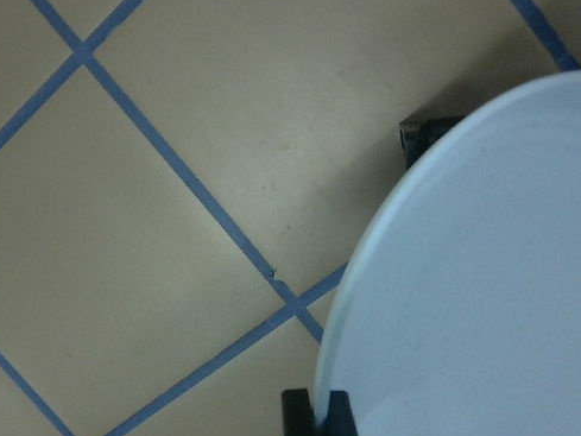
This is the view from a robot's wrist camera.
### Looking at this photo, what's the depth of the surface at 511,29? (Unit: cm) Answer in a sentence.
It's 33.9 centimetres away.

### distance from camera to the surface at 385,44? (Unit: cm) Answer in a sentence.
It's about 35.2 centimetres away.

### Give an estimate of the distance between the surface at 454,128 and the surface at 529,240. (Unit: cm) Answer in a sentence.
That's roughly 5.8 centimetres.

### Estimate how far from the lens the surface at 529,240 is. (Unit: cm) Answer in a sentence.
That's 20.0 centimetres.

